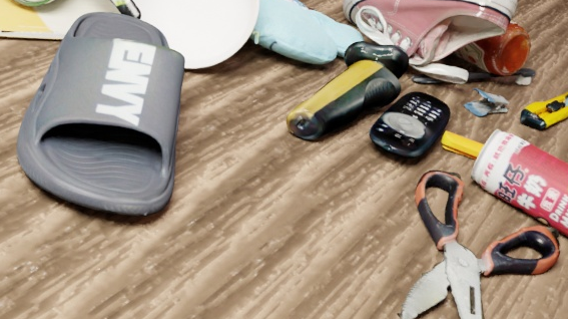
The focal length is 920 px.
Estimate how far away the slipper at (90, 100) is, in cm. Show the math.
Edges: (100, 12), (100, 211)
Real size parallel to the image plane ≈ 14.8 cm
Size in pixels = 211 − 12 = 199 px
Depth = focal length × real size ÷ size in pixels = 920 × 14.8 ÷ 199 = 68.4 cm
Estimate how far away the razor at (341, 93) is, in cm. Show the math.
Edges: (395, 46), (310, 140)
Real size parallel to the image plane ≈ 11.4 cm
Size in pixels = √((395 − 310)² + (140 − 46)²) = 127 px
Depth = focal length × real size ÷ size in pixels = 920 × 11.4 ÷ 127 = 82.6 cm
